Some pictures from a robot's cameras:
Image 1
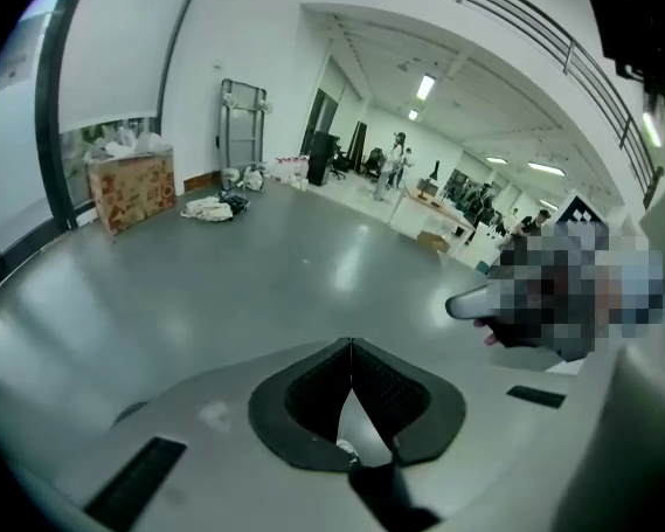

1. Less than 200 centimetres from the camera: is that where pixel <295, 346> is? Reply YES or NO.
YES.
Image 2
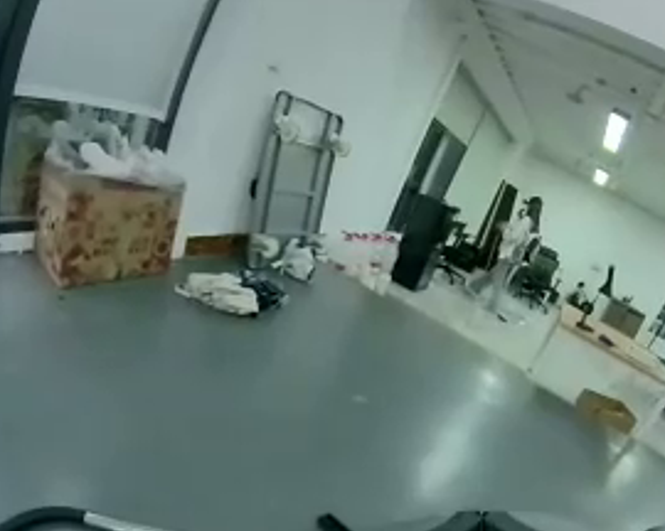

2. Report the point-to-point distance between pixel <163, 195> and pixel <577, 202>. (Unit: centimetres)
About 614 centimetres.
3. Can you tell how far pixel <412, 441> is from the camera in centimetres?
About 132 centimetres.
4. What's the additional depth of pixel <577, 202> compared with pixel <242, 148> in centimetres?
About 319 centimetres.
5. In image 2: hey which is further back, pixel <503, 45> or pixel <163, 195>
Pixel <503, 45>.
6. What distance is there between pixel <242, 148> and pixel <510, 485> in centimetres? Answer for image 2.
About 225 centimetres.
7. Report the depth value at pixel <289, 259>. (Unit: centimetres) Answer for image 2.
About 260 centimetres.
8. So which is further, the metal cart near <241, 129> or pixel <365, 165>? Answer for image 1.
Pixel <365, 165>.
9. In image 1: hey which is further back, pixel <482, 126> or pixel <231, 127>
Pixel <482, 126>.
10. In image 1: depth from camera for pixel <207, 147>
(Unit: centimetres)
About 131 centimetres.
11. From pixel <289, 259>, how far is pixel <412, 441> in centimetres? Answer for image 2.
About 158 centimetres.
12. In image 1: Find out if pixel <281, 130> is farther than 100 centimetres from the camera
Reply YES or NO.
YES.
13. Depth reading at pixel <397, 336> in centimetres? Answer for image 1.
About 90 centimetres.
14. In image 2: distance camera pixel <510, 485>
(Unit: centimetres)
About 115 centimetres.
